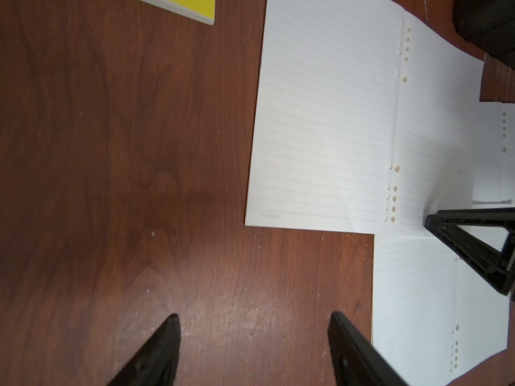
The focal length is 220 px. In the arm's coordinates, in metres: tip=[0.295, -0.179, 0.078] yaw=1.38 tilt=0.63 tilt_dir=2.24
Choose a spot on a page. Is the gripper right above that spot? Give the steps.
Page: at (323, 128)
Spot straight below the gripper: (218, 268)
Gap right in the picture ~ 0.090 m
Gap up in the picture ~ 0.101 m
Picture right, in the arm's axes = (cos(yaw), sin(yaw)) = (cos(1.38), sin(1.38)) = (0.190, 0.982)
Picture up, in the arm's axes = (-sin(yaw), cos(yaw)) = (-0.982, 0.190)
Move = gap right * picture right + gap up * picture up = 0.090 * (0.190, 0.982) + 0.101 * (-0.982, 0.190) = (-0.082, 0.108) m
New position = tip + move = (0.295, -0.179) + (-0.082, 0.108) = (0.213, -0.071) m
Distance to move = sqrt((-0.082)**2 + 0.108**2) = 0.136 m
Lined up (within 0.02 m)? 0.136 >= 0.02, so no
